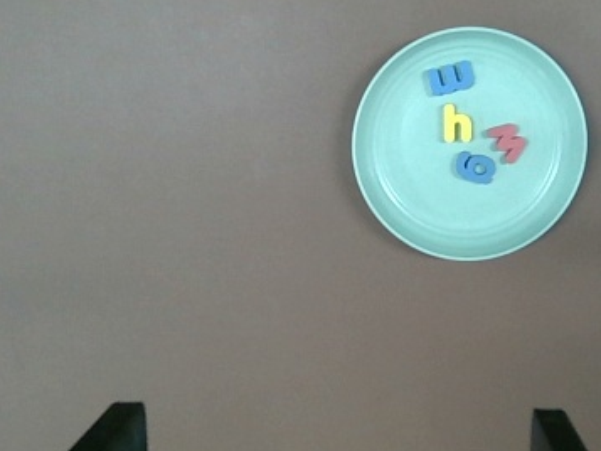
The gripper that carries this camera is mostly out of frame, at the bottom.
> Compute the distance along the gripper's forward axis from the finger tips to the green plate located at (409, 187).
42.4 centimeters
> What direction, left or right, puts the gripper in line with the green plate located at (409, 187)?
right
